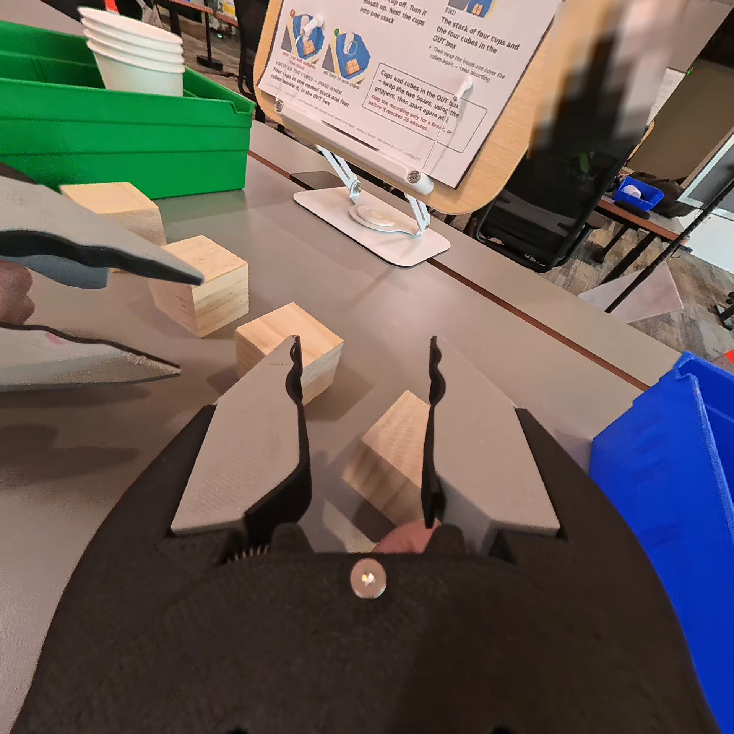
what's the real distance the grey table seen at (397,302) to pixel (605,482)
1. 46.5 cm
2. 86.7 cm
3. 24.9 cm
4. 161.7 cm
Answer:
3
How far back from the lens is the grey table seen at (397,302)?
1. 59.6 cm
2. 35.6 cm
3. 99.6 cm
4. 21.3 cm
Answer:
2
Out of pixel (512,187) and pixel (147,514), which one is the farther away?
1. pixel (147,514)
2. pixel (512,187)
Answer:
2
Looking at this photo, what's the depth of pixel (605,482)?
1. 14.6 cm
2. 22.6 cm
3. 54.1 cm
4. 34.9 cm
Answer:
2
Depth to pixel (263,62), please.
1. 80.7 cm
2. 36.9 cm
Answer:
2
